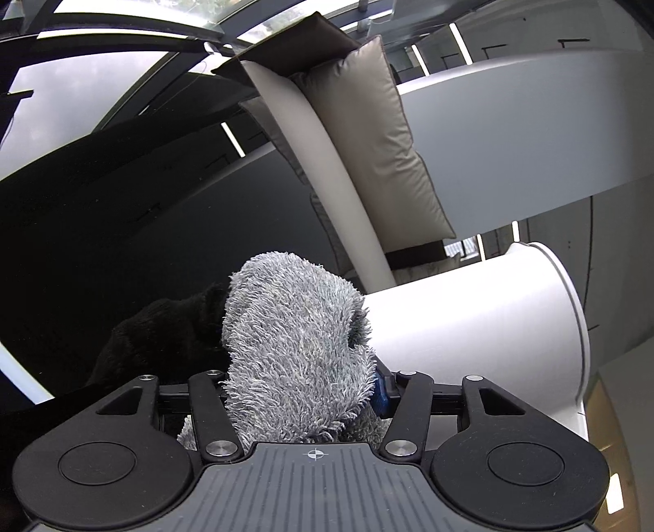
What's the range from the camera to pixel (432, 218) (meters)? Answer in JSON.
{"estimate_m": 1.42}
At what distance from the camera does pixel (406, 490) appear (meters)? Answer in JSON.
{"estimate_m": 0.05}
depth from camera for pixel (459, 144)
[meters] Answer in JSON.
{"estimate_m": 1.45}
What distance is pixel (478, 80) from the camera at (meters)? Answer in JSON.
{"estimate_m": 1.22}
